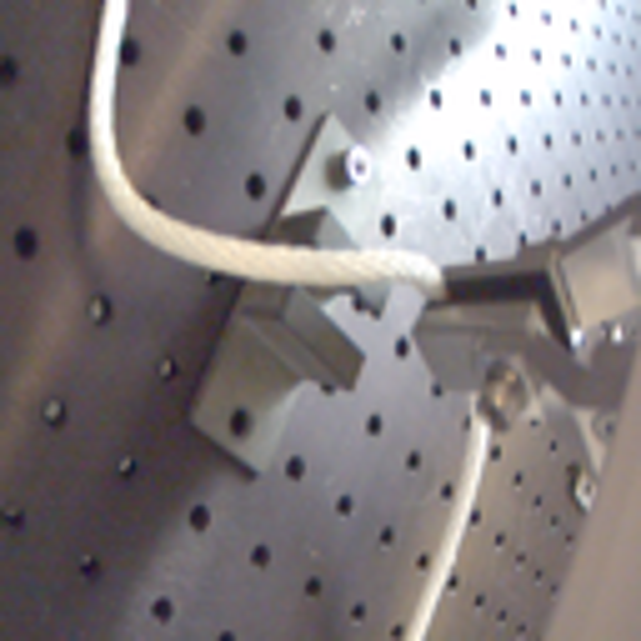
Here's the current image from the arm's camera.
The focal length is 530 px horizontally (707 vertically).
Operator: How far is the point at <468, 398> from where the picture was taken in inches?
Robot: 8.5 inches
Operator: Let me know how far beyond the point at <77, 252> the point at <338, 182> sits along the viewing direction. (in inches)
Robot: 1.7 inches
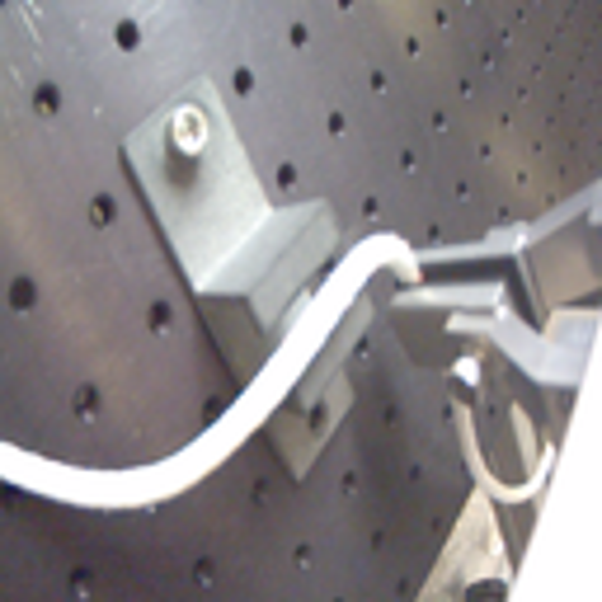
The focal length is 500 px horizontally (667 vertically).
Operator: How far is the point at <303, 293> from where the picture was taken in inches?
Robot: 4.9 inches
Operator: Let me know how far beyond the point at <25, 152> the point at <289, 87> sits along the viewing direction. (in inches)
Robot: 1.7 inches
